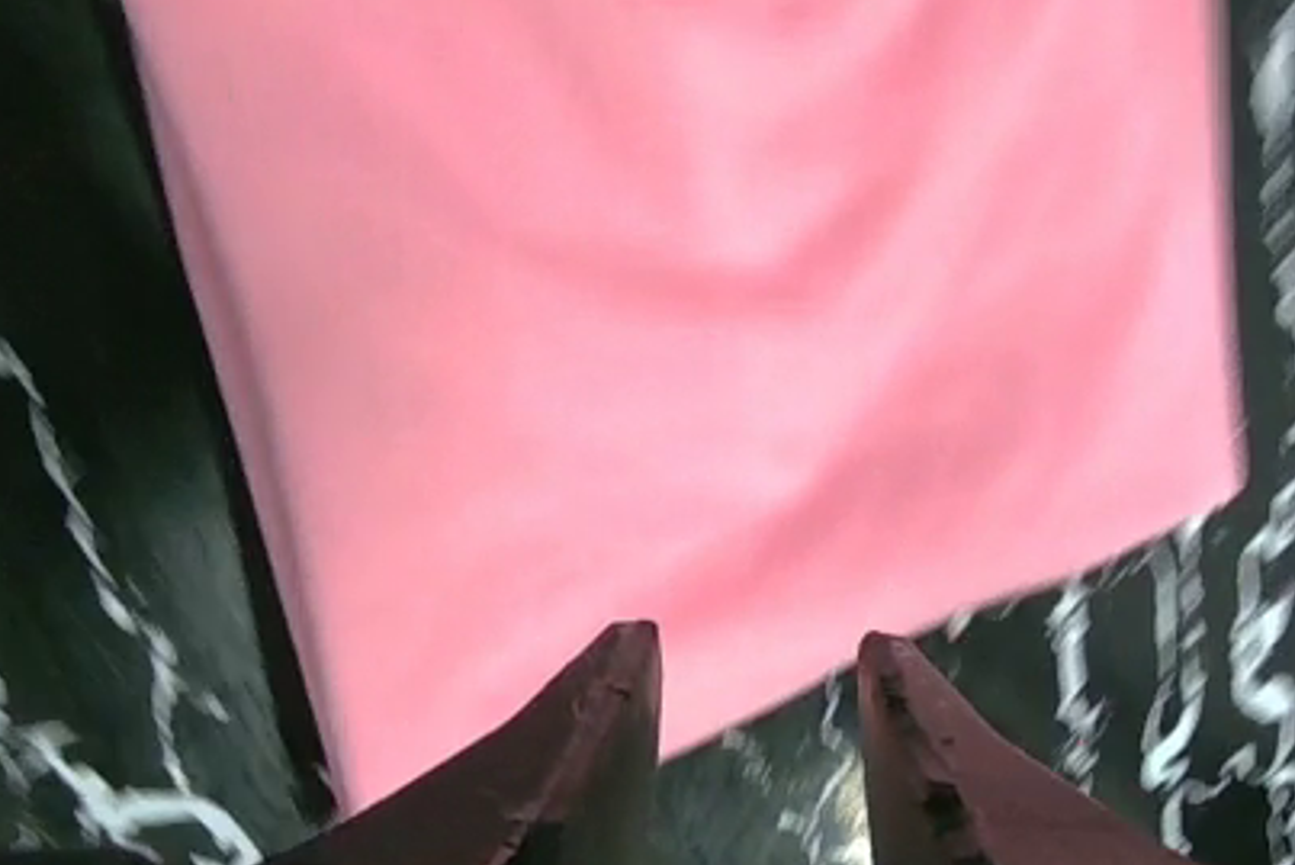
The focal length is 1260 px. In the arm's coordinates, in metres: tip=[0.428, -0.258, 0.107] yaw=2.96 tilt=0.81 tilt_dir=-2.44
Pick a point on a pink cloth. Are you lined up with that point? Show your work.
Pink cloth: at (692, 120)
Where the gripper would land if it went straight down: (525, 522)
Error right in the image ≈ 0.034 m
Error up in the image ≈ 0.063 m
Image right, in the arm's axes = (cos(yaw), sin(yaw)) = (cos(2.96), sin(2.96)) = (-0.984, 0.181)
Image up, in the arm's axes = (-sin(yaw), cos(yaw)) = (-0.181, -0.984)
Move = error right * image right + error up * image up = 0.034 * (-0.984, 0.181) + 0.063 * (-0.181, -0.984) = (-0.045, -0.056) m
Target = tip + move = (0.428, -0.258) + (-0.045, -0.056) = (0.383, -0.314) m
Distance to move = sqrt((-0.045)^2 + (-0.056)^2) = 0.072 m
Lined up (within 0.02 m)? 0.072 >= 0.02, so no
